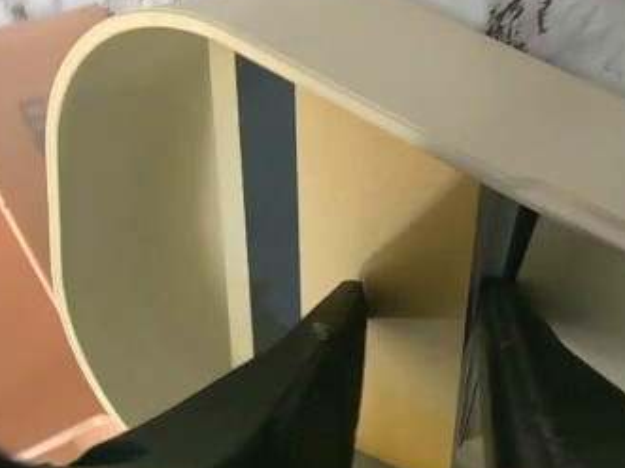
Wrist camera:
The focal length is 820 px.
the surface at x=437, y=440 depth: 15.3 cm
the surface at x=401, y=355 to the surface at x=78, y=295 straight line: 6.3 cm
depth at the surface at x=401, y=355: 14.7 cm
spatial distance the surface at x=557, y=116 to the surface at x=456, y=48: 2.3 cm
line length the surface at x=202, y=440 to the surface at x=437, y=440: 8.2 cm
the surface at x=456, y=48 observed depth: 12.1 cm
the surface at x=557, y=116 vs the surface at x=78, y=295 closest: The surface at x=557, y=116
depth at the surface at x=561, y=204: 8.6 cm
